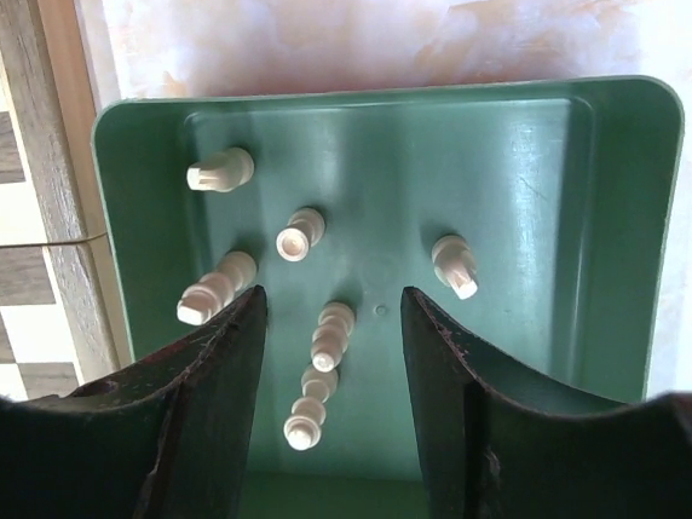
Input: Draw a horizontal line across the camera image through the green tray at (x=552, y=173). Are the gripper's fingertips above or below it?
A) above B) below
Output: B
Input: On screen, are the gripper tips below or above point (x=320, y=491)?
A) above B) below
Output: A
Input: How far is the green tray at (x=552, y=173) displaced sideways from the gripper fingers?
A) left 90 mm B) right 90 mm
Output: B
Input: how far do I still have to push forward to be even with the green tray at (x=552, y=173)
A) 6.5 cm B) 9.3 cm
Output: A
